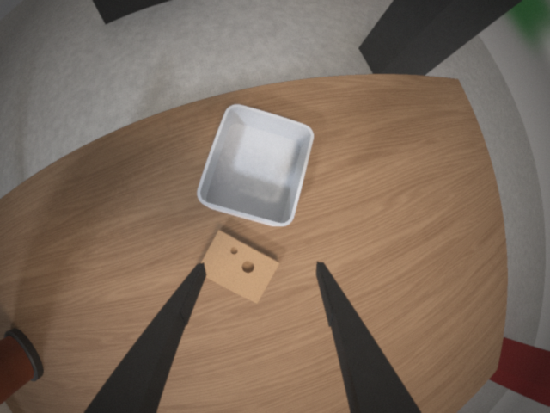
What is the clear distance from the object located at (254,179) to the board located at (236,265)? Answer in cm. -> approximately 1.7 centimeters
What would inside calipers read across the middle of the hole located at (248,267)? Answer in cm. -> approximately 1.2 centimeters
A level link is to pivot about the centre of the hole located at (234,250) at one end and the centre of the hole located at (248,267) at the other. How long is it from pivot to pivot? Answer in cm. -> approximately 2.0 centimeters
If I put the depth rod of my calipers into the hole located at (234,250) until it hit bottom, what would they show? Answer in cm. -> approximately 0.4 centimeters
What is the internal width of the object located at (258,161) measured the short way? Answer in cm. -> approximately 7.8 centimeters
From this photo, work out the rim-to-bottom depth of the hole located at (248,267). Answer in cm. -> approximately 0.8 centimeters
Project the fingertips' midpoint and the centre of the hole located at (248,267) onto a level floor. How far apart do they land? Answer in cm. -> approximately 1.3 centimeters
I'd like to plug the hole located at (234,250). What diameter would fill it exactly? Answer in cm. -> approximately 0.7 centimeters
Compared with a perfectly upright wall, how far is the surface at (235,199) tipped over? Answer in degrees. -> approximately 90 degrees
